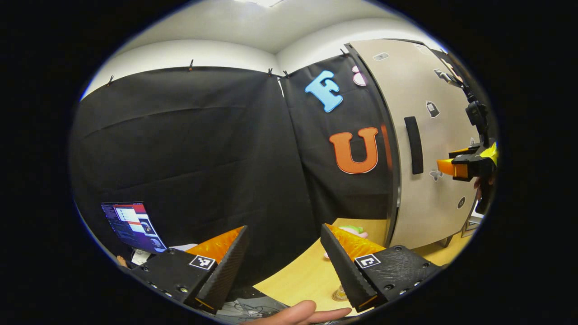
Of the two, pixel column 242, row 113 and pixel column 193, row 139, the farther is pixel column 242, row 113.
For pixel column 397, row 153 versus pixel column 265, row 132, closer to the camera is pixel column 397, row 153.
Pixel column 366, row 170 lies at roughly 0.752 m from the camera.
